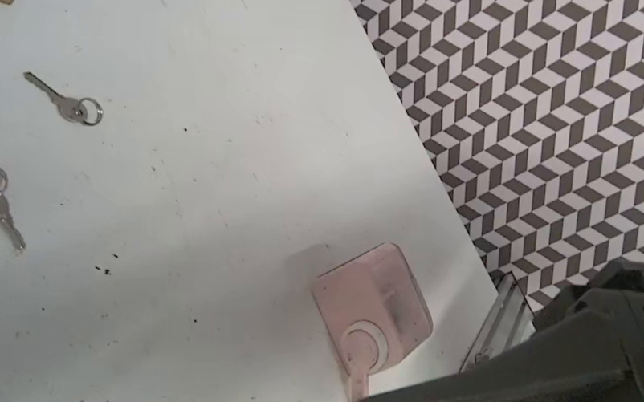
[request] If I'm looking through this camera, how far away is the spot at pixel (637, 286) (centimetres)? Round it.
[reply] 16cm
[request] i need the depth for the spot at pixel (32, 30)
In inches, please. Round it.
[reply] 13in
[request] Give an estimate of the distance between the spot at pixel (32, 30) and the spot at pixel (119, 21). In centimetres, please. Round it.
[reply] 6cm
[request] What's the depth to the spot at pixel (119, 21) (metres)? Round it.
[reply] 0.38m
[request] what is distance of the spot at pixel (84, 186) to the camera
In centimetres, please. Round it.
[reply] 31cm
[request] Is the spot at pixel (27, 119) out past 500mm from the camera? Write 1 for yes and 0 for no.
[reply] 0
